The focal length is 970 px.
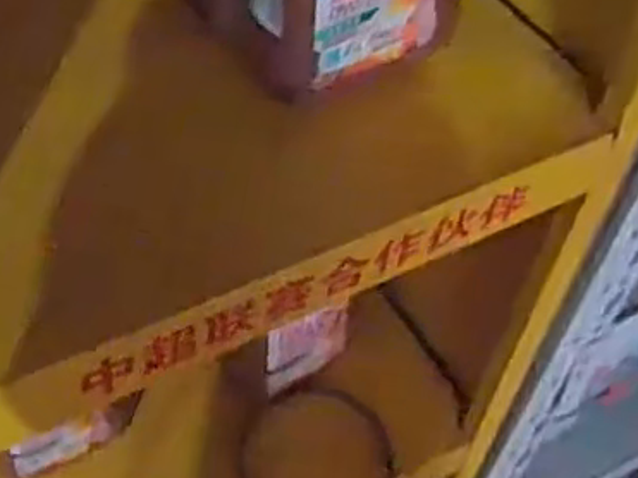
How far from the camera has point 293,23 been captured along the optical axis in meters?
0.48

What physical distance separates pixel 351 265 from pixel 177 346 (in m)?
0.10

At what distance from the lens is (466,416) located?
0.79m

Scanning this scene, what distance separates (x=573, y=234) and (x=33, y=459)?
41.7cm

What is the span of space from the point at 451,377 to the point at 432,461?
6.9 cm

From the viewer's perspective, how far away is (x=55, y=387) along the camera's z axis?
0.43m

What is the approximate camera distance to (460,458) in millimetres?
821

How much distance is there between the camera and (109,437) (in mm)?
774

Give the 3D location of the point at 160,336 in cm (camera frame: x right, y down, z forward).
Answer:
(-7.5, 4.5, 45.5)

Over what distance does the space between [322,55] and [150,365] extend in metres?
0.18

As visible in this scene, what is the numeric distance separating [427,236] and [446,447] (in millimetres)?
334

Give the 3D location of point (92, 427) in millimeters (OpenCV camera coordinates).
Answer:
(-179, 147, 758)

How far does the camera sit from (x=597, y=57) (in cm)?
53.9

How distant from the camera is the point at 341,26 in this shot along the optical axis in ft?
1.64

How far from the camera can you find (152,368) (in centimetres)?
46.1

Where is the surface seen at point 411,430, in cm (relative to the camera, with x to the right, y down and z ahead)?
(6.7, 14.9, 81.7)

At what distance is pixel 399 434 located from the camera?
2.698 feet
